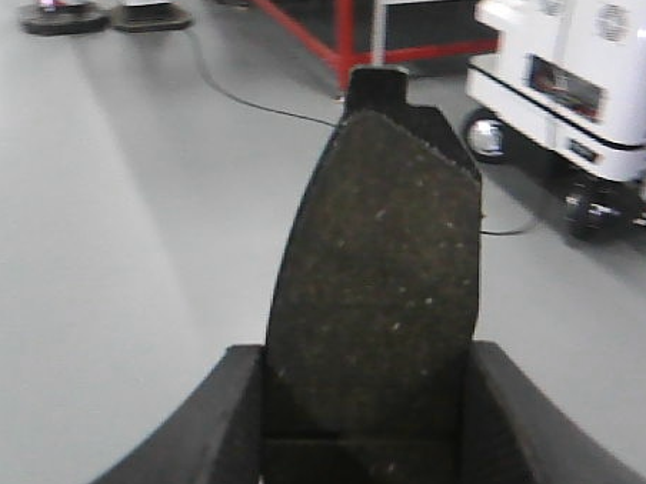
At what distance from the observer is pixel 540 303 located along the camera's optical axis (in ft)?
5.696

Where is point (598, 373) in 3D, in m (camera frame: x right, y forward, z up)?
(0.603, 1.535, -0.289)

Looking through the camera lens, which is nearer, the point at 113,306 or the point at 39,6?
the point at 113,306

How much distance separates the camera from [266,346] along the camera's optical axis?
12.4 cm

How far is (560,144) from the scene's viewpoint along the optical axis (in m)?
1.936

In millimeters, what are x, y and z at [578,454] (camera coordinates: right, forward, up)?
(31, 87, -26)

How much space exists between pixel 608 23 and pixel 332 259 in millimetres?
1770

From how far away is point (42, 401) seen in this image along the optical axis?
1456mm

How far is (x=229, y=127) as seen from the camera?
2.524 m

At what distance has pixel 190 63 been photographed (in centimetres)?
303.5

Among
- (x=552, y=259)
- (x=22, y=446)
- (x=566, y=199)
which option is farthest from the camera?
(x=566, y=199)

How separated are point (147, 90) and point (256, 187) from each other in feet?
2.836

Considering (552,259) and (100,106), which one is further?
(100,106)

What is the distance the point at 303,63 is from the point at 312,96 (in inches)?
14.18

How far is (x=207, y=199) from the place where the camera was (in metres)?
2.119

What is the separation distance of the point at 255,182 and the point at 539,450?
2.152 m

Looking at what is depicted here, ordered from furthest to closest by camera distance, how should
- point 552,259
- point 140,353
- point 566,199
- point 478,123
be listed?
1. point 478,123
2. point 566,199
3. point 552,259
4. point 140,353

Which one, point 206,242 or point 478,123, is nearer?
point 206,242

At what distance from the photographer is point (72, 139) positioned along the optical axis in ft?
7.892

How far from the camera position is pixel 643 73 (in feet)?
5.405

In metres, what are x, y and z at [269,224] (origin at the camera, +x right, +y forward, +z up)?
(-0.152, 2.014, 0.049)

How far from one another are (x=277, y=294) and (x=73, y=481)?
1.317 metres

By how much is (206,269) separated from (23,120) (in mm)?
1105
